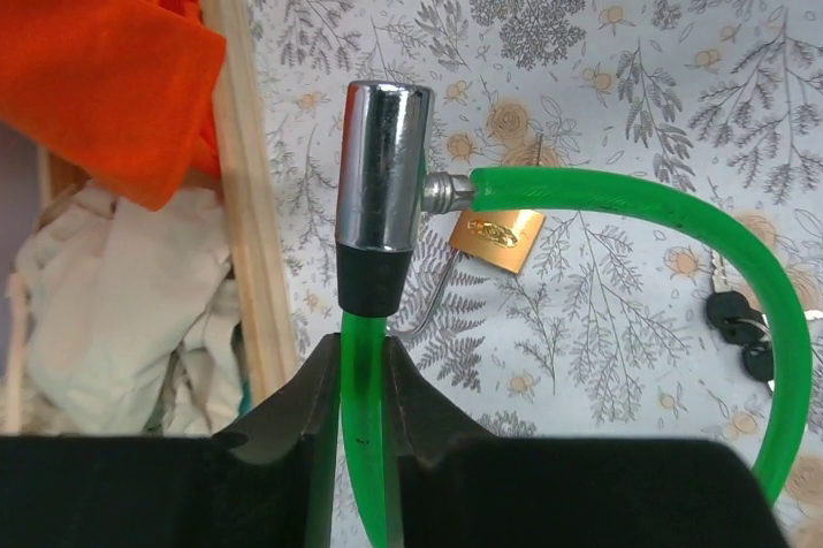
The true width of the small key at (728, 305) is 1 inch.
